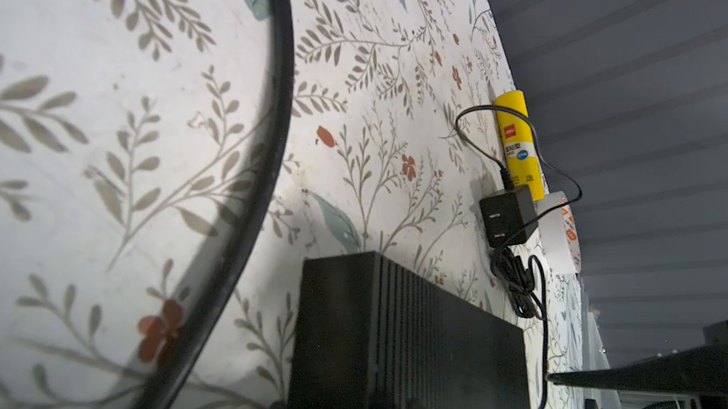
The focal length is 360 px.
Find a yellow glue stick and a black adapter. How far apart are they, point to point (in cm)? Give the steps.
Yellow glue stick: pixel (517, 137), depth ≈ 33.2 cm
Black adapter: pixel (510, 210), depth ≈ 25.2 cm
Difference across the image ≈ 7.7 cm
Depth difference = 33.2 - 25.2 = 8.0 cm
Straight-line distance = √(difference across the image² + depth difference²) = √(7.7² + 8.0²) = 11.1 cm
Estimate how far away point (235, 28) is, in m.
0.11
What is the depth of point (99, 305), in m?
0.07
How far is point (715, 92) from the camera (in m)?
0.40
